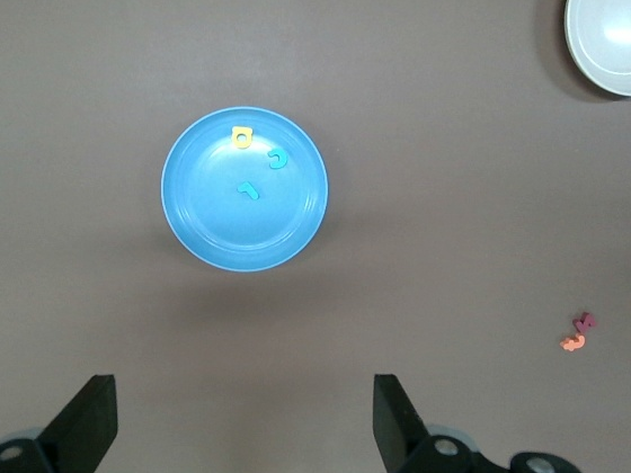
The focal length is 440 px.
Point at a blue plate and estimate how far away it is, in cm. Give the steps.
Position in the image: (236, 238)
Edge pixels: (161, 189), (328, 189)
Apparent size = 328 - 161 = 167 px
Physical size ≈ 19.8 cm
Distance = focal length * physical size / apparent size = 440 * 19.8 / 167 = 52.2 cm
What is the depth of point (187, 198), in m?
0.532
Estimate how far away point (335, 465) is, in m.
0.617
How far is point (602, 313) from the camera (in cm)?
60.0
